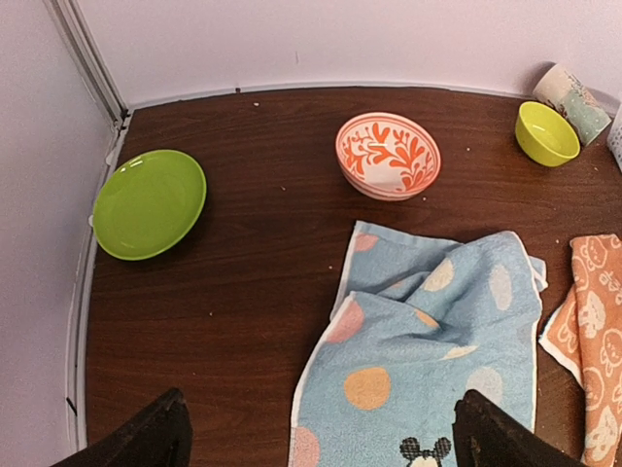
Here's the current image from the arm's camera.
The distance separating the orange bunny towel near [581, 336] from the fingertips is 367 mm.
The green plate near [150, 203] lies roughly 350 mm from the fingertips.
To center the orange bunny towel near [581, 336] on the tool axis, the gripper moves 304 mm to the right and 130 mm down.
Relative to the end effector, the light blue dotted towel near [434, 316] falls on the right.
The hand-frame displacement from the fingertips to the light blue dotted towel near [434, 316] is 109 mm to the right, 101 mm down and 181 mm forward.
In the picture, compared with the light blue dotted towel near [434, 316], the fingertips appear lower.
